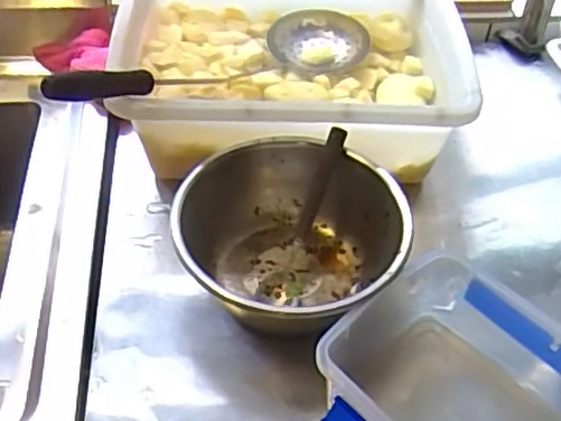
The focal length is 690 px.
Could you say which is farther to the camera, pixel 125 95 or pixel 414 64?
pixel 414 64

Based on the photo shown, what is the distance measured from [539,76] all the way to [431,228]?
13.06 inches

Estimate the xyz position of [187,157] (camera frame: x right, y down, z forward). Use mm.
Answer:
(-96, -55, 715)

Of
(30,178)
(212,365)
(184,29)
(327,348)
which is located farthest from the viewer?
(30,178)

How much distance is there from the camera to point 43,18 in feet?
2.78

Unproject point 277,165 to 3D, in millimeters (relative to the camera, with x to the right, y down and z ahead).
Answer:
(-3, -45, 685)

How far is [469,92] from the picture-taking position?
0.66 m

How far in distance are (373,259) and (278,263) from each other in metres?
0.10

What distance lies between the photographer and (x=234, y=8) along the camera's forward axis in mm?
841

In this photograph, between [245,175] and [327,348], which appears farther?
[245,175]

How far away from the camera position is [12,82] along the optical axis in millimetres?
857

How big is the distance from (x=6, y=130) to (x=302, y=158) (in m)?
0.40

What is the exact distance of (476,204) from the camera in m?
0.74

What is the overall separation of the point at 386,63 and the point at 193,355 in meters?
0.40

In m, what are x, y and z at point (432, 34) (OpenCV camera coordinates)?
(0.172, -0.199, 0.774)

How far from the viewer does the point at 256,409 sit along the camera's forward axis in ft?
2.07

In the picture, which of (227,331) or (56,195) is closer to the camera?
(227,331)

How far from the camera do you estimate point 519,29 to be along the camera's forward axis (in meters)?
0.93

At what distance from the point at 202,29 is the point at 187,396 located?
0.42m

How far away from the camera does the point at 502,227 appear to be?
2.363 feet

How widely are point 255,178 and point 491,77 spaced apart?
0.41m

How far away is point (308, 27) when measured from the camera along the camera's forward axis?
82.0 centimetres

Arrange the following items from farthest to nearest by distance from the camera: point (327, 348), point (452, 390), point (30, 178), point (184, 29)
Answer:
point (30, 178) > point (184, 29) > point (452, 390) > point (327, 348)
